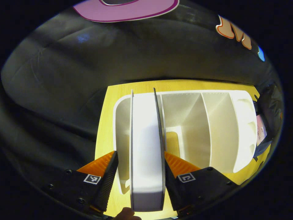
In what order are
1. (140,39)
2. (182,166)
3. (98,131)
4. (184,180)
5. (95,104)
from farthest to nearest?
1. (95,104)
2. (98,131)
3. (140,39)
4. (182,166)
5. (184,180)

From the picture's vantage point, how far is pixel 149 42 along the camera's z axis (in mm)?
225

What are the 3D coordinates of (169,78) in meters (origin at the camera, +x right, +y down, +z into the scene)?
(0.106, -0.164, 0.421)

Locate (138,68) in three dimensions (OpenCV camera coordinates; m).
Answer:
(-0.027, -0.178, 0.338)

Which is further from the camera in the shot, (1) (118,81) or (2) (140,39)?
(1) (118,81)

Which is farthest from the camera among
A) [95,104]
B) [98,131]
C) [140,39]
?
[95,104]

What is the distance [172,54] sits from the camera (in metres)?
0.27

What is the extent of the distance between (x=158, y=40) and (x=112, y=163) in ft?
1.09

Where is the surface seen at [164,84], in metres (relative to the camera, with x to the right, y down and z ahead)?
(0.084, -0.130, 0.423)

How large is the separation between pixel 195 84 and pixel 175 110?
290mm

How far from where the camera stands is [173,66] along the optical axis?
0.34m

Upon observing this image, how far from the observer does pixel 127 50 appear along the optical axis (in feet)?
0.83

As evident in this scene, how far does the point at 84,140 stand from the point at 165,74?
1.760 ft

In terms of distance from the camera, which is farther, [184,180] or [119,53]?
[119,53]

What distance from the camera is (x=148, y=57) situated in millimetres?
287

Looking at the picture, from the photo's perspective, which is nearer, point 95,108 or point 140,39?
point 140,39

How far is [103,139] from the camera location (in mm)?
300

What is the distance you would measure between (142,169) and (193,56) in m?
0.38

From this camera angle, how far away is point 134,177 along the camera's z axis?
0.08 meters

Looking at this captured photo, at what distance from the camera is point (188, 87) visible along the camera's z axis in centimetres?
41.0

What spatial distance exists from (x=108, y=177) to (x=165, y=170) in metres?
0.06

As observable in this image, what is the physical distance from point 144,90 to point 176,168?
36.9 centimetres

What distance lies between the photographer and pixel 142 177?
3.26 inches
